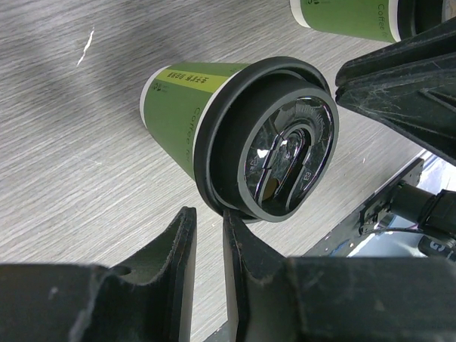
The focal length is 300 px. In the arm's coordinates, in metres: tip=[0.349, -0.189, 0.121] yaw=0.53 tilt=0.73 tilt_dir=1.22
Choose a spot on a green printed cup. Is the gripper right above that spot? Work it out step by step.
Green printed cup: at (373, 16)
Spot straight below the gripper: (130, 151)
Offset right in the image ≈ 0.152 m
Offset up in the image ≈ 0.095 m
Image right, in the arm's axes = (cos(yaw), sin(yaw)) = (cos(0.53), sin(0.53)) = (0.863, 0.506)
Image up, in the arm's axes = (-sin(yaw), cos(yaw)) = (-0.506, 0.863)
Move = offset right * image right + offset up * image up = 0.152 * (0.863, 0.506) + 0.095 * (-0.506, 0.863) = (0.083, 0.159) m
New position = tip + move = (0.349, -0.189) + (0.083, 0.159) = (0.432, -0.030) m
Length of the move = sqrt(0.083^2 + 0.159^2) = 0.179 m
Lined up (within 0.02 m)? 0.179 >= 0.02, so no
